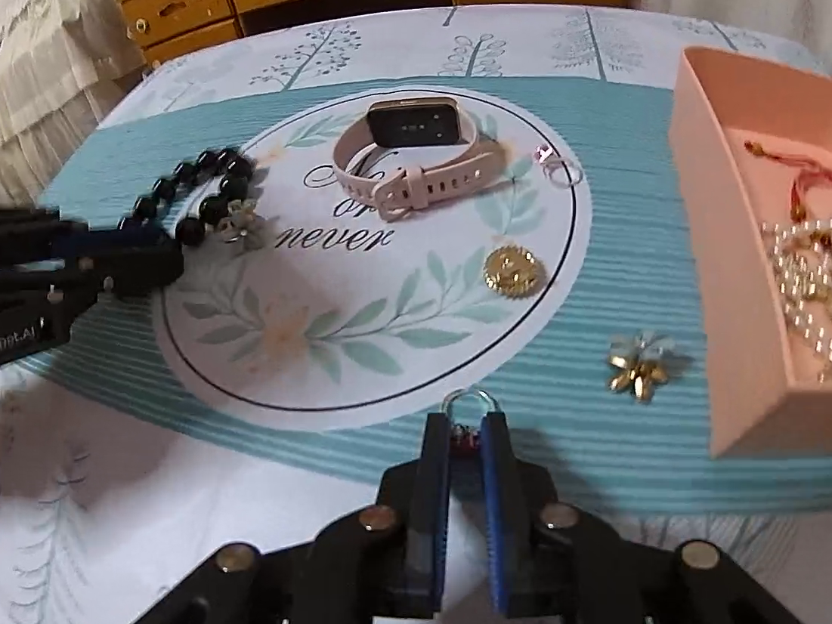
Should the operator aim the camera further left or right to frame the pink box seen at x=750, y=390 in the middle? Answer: right
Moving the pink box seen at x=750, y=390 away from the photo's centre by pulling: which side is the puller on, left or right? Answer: right
